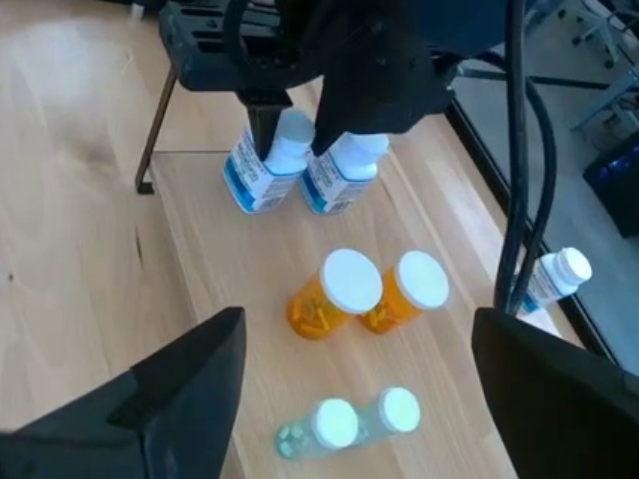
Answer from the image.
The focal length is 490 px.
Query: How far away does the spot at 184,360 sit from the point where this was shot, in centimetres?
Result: ~7.4 cm
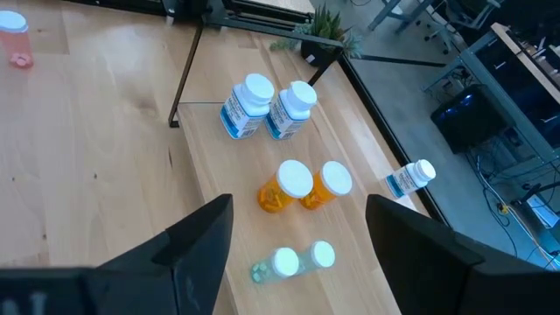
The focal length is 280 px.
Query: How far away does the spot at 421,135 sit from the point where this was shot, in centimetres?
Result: ~249.1 cm
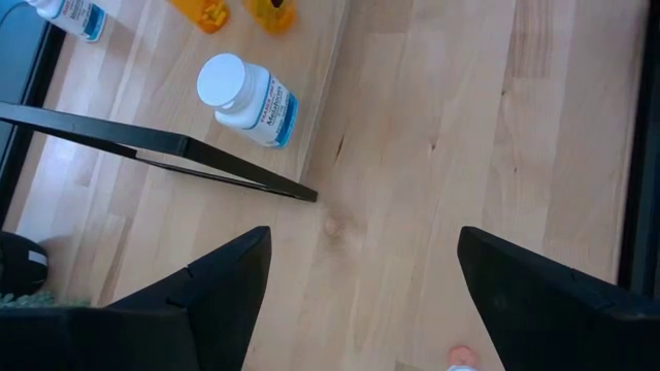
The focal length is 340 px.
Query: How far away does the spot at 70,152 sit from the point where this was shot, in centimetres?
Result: ~45.9 cm
